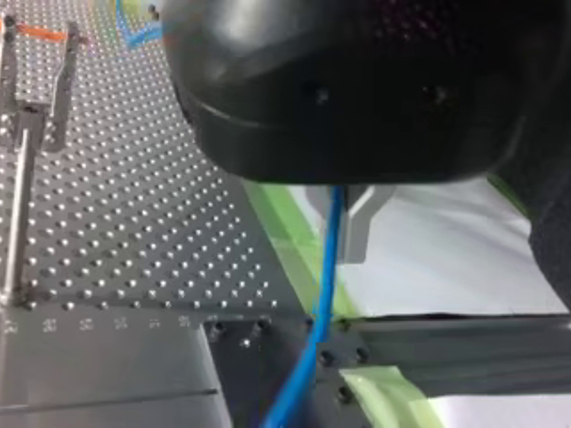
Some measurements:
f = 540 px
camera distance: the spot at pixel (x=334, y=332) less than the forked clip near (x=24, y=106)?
no
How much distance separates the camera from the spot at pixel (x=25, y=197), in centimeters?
28.7
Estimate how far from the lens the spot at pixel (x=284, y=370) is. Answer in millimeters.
346
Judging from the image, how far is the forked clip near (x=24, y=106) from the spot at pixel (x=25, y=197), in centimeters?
5.2
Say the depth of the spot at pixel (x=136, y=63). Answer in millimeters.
672
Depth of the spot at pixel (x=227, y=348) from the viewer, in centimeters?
34.2
